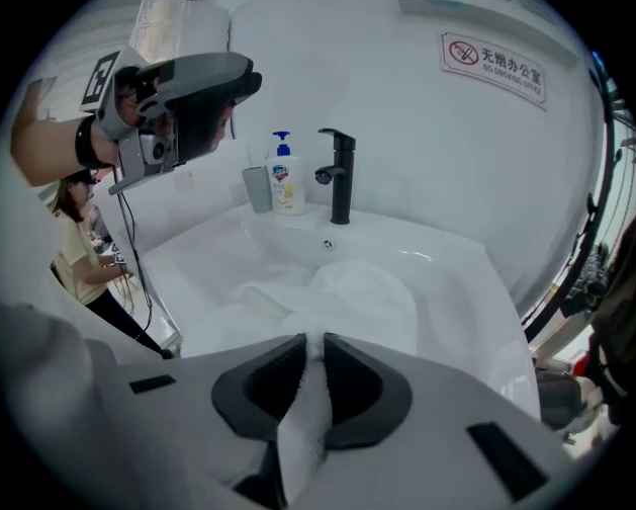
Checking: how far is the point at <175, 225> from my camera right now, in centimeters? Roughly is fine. Approximately 34 cm.
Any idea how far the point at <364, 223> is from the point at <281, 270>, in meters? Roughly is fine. Approximately 0.23 m.
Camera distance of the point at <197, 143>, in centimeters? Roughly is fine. Approximately 12 cm.
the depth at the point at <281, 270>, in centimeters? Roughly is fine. Approximately 36 cm.
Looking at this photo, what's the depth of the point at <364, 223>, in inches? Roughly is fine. Approximately 14 in.
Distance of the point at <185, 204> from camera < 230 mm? No.
